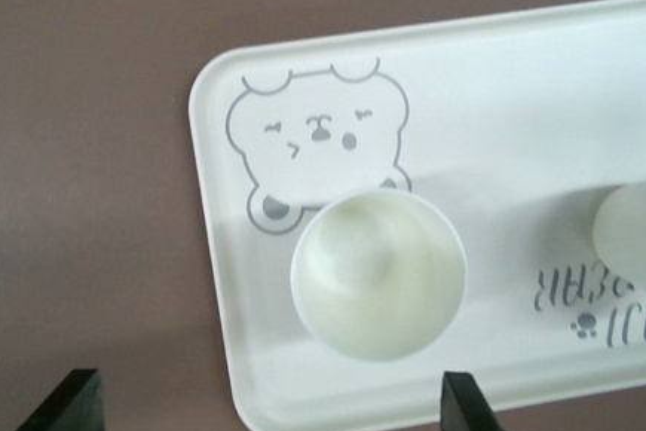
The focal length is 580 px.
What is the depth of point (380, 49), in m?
0.325
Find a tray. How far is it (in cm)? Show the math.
Position in the image: (513, 118)
Edge pixels: (450, 21), (503, 407)
Size in pixels = sqrt((503 - 450)^2 + (407 - 21)^2) = 390 px
Physical size: about 22.2 cm
Depth = focal length * physical size / size in pixels = 580 * 22.2 / 390 = 33.0 cm
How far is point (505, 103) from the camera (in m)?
0.330
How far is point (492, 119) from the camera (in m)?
0.330
